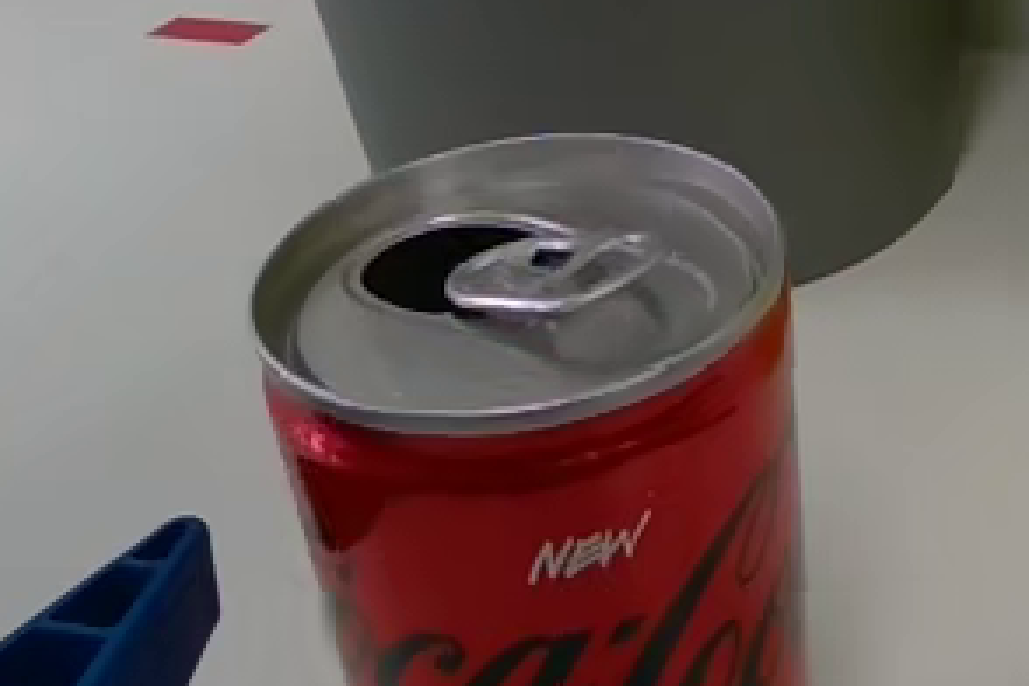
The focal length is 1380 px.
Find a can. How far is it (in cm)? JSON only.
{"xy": [551, 621], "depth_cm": 12.2}
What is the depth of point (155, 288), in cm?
34.0
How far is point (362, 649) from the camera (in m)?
0.131
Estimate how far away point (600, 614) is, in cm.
12.3
